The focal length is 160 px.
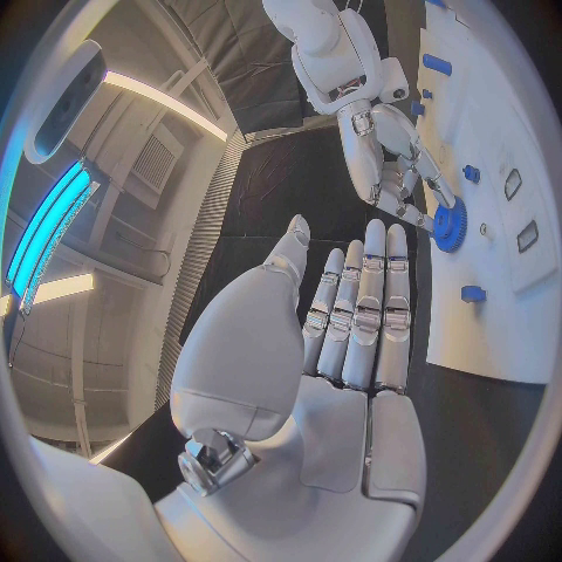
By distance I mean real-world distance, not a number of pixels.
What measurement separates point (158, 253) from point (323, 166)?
1.974 meters

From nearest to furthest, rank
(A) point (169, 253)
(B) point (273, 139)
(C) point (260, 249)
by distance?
(C) point (260, 249) → (B) point (273, 139) → (A) point (169, 253)

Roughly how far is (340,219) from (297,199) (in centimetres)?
29.2

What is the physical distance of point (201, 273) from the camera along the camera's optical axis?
1.244 metres

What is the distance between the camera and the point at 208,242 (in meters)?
1.281

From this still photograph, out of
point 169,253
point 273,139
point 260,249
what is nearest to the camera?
point 260,249

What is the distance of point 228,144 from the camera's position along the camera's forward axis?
157.2 cm

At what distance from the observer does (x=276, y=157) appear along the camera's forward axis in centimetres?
109.0

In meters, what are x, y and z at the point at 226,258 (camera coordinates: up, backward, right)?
(0.146, -1.092, -0.410)

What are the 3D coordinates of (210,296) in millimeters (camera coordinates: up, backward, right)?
(-78, -1083, -536)

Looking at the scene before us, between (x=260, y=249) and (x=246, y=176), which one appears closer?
(x=260, y=249)

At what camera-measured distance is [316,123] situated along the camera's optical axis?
3.512 feet

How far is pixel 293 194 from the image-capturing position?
3.082ft

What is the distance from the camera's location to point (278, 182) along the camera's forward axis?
1019 mm

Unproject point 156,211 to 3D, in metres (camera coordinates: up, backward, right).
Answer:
(0.781, -1.649, -1.719)

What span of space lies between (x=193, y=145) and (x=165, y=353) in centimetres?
241.4

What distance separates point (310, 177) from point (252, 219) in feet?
1.485

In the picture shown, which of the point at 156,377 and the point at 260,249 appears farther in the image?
the point at 156,377

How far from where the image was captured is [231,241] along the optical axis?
3.625 feet

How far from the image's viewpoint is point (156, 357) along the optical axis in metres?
1.359

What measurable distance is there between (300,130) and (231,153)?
32.19 inches

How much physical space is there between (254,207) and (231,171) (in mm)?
635

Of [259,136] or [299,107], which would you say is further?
[259,136]
